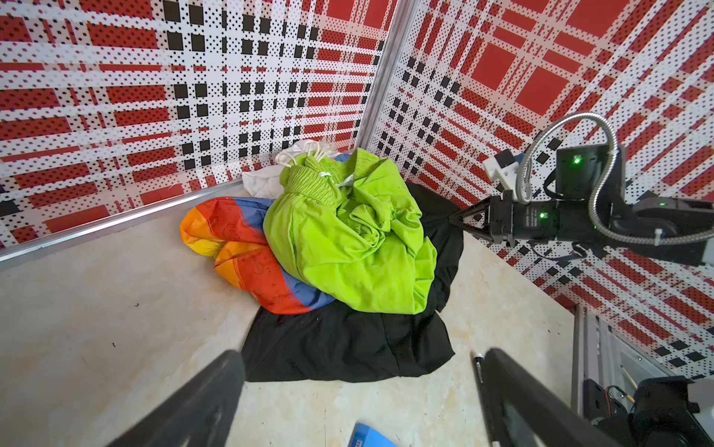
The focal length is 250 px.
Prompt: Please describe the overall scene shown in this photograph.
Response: Several pieces of fabric lie heaped on a pale, marbled work surface. Perforated panels with a red, white and black plaid pattern enclose the surface at the back and on the right. Dark robotic equipment is visible on the right, and blurred dark gripper fingers appear along the bottom edge.

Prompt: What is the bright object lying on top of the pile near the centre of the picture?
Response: It is a crumpled lime-green garment with a gathered waistband.

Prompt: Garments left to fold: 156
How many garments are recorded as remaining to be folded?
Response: There are 156 garments left to fold.

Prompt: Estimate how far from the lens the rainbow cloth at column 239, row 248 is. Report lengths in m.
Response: 0.366

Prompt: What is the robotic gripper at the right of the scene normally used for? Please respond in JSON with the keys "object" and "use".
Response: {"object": "robotic gripper", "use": "grasping and moving objects"}

